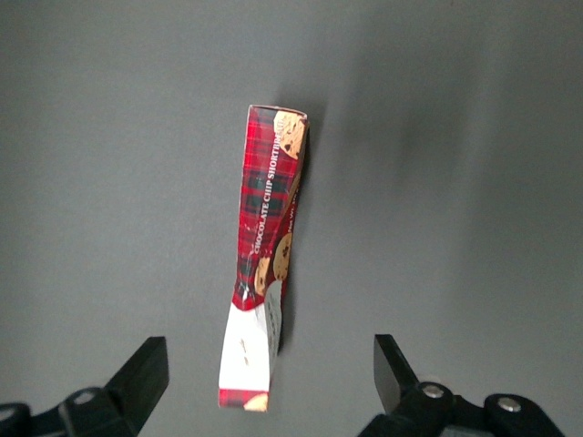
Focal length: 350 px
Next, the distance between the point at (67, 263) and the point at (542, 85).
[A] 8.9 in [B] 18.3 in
[B]
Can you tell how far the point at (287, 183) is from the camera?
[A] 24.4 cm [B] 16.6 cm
[A]
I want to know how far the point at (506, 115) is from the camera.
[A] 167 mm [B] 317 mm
[B]
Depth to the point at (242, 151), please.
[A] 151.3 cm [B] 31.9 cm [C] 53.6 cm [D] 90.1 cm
[B]
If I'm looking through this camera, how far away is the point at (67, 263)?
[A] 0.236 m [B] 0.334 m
[B]
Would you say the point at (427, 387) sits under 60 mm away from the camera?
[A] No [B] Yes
[A]
